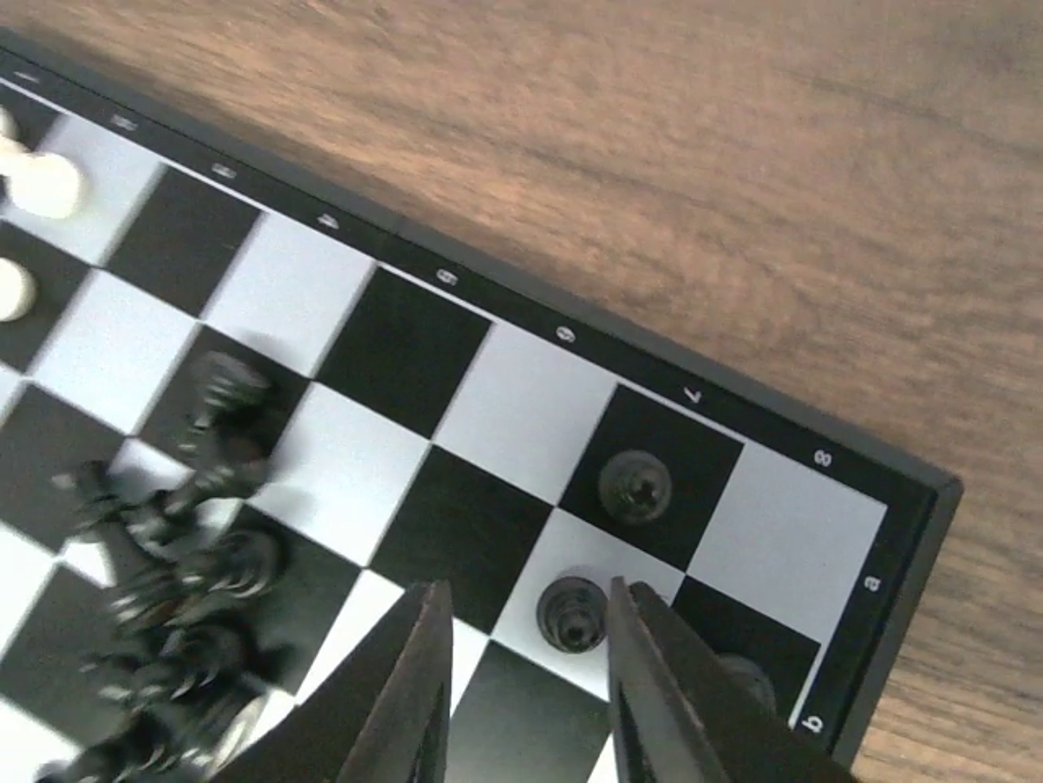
1. In the real world, how wide is the black pawn near (636, 488)?
(A) 1.6 centimetres
(B) 3.0 centimetres
(A)
2. How much distance separates the camera from the board near (458, 398)?
(A) 14.7 centimetres
(B) 27.2 centimetres
(A)
3. I want to know how far the black pawn near (636, 488) is from the camera.
(A) 43.3 centimetres
(B) 13.1 centimetres
(C) 7.2 centimetres
(D) 23.8 centimetres
(B)
